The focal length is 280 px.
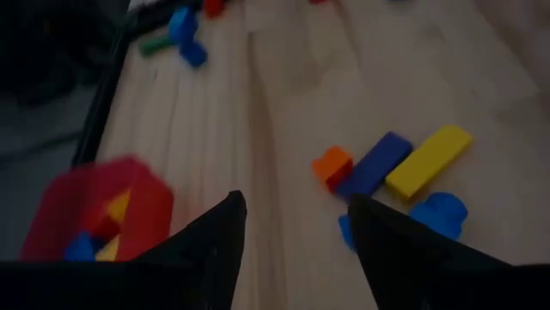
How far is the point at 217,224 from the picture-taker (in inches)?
2.95

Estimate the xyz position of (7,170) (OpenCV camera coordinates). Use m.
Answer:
(-2.036, 0.095, 2.079)

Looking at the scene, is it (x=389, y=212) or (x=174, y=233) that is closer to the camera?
(x=389, y=212)

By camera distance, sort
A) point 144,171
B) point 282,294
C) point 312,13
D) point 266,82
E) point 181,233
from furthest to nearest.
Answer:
point 312,13 > point 266,82 > point 144,171 > point 282,294 > point 181,233

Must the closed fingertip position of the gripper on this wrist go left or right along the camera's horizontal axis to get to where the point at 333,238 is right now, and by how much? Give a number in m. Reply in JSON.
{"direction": "right", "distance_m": 0.038}

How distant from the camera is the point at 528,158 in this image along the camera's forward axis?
21.8 cm

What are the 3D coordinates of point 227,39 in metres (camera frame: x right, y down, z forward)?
(-0.078, -0.186, 0.437)

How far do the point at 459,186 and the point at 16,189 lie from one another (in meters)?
2.609

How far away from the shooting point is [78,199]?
32.1cm

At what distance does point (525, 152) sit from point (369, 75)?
0.517 ft

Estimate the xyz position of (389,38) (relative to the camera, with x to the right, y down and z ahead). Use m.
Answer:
(0.133, -0.140, 0.325)

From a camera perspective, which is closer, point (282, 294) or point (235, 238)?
point (235, 238)

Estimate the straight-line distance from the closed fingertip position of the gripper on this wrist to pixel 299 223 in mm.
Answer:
154

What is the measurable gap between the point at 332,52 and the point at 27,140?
2.751 m

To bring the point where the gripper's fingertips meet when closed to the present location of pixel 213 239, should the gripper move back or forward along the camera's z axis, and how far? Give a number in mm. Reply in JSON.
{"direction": "back", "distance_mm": 43}

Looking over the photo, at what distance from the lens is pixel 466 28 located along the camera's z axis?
0.971ft

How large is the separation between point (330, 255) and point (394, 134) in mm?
121

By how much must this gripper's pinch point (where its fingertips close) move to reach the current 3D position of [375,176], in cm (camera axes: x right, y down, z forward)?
(7.5, -0.3, 12.9)

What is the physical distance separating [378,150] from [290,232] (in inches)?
4.29

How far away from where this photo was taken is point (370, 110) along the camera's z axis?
288mm

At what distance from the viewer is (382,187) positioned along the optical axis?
24.4 cm

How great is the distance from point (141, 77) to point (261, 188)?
328 millimetres

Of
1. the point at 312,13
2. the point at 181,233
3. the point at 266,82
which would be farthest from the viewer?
the point at 312,13

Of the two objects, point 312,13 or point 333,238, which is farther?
point 312,13

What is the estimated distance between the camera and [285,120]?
1.052 ft

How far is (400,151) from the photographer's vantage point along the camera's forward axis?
0.792ft

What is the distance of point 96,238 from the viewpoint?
0.970 ft
